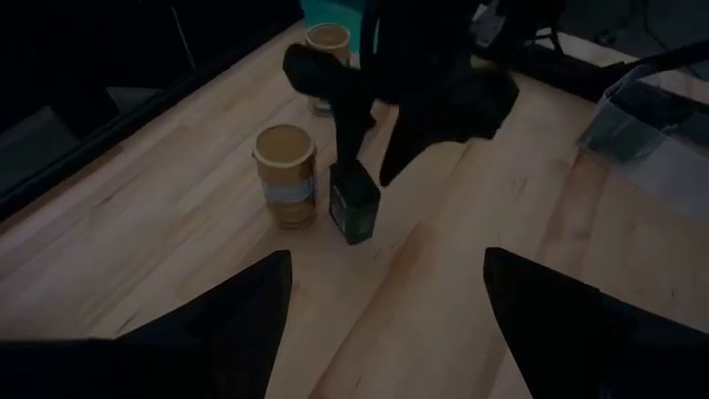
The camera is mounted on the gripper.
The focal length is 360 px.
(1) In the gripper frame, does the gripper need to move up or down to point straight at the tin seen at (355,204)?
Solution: Down.
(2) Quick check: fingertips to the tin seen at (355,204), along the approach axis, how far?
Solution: 229 mm.
